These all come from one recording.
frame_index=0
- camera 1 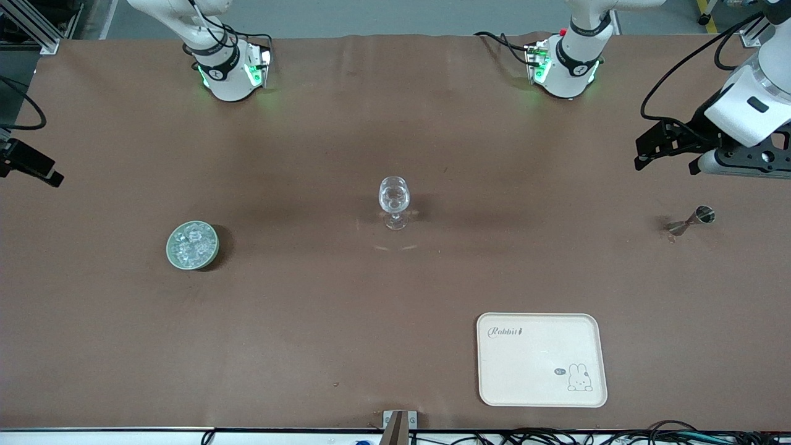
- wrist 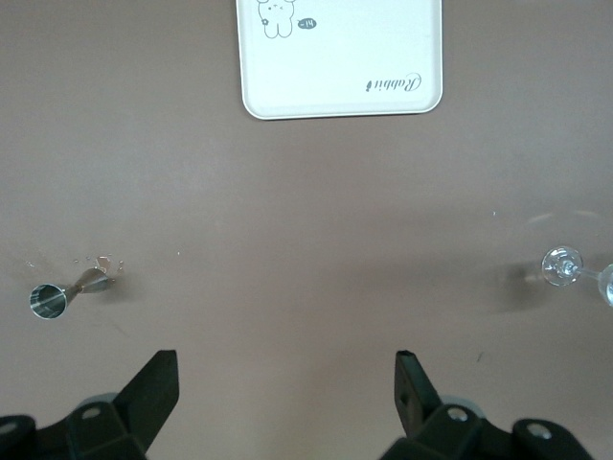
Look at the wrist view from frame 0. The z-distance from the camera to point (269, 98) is 56.6 cm.
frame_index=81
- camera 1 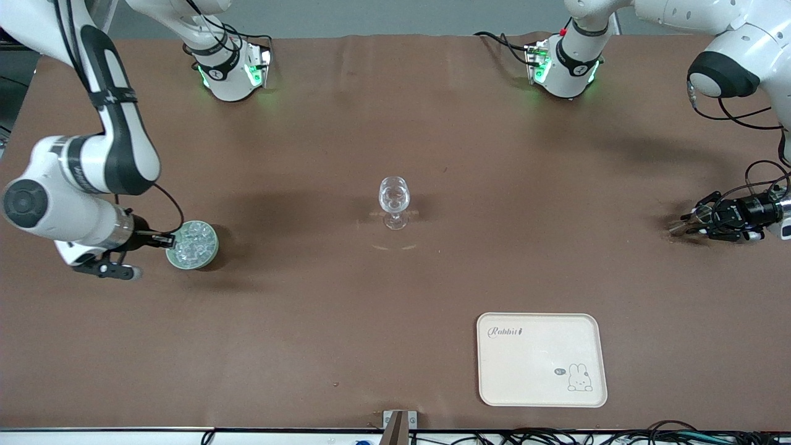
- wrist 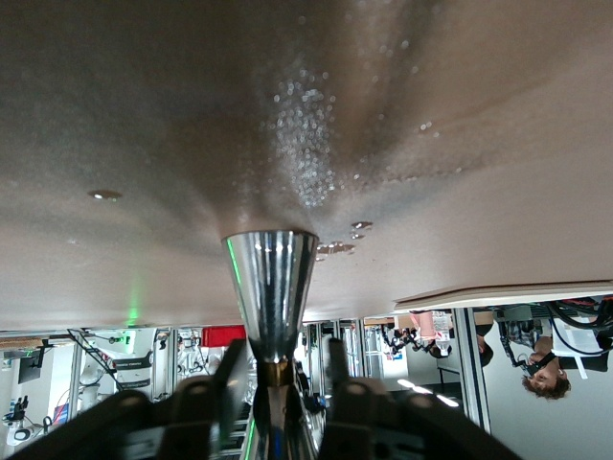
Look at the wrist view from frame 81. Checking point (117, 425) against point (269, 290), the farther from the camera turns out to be point (269, 290).
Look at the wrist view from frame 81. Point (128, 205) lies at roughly 10.7 cm from the camera.
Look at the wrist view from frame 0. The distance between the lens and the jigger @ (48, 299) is 49.2 cm.
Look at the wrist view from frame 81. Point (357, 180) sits 9.6 cm from the camera.
